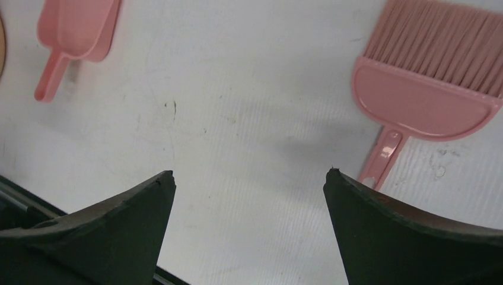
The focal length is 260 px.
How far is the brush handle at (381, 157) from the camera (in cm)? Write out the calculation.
Real size ≈ 2.3 cm
Endpoints: (371, 152), (393, 163)
Size in pixels = √((393 − 371)² + (163 − 152)²) = 25 px
Depth = focal length × real size / size in pixels = 260 × 2.3 / 25 = 23.9 cm
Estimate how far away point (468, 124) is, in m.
0.22
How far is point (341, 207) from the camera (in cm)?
12.2
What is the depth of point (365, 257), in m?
0.10
